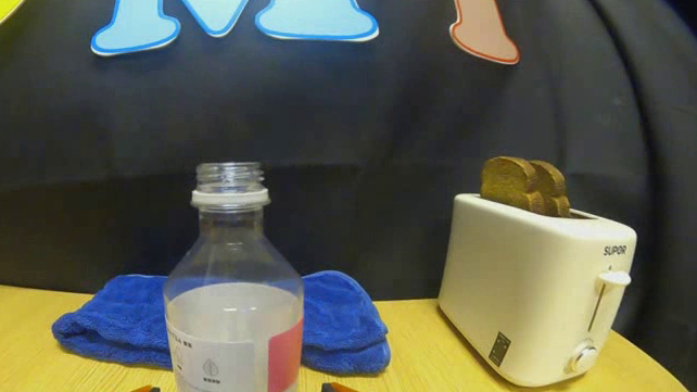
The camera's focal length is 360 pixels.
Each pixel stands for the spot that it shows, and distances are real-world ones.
How far does the spot at pixel (344, 314) sit from the spot at pixel (115, 278)? Answer: Around 281mm.
What distance separates the spot at pixel (115, 278) from the camera? Answer: Around 334mm.
How far from the camera would you say the spot at pixel (476, 172) is? Answer: Around 439mm.
Guess how far the spot at pixel (135, 71) is from the lens. Answer: Around 318mm.
How far is the spot at pixel (415, 314) from where the picture was taken? Answer: Around 389mm.
Does the spot at pixel (344, 314) lie beyond 500mm of the camera? Return a boolean. Answer: False
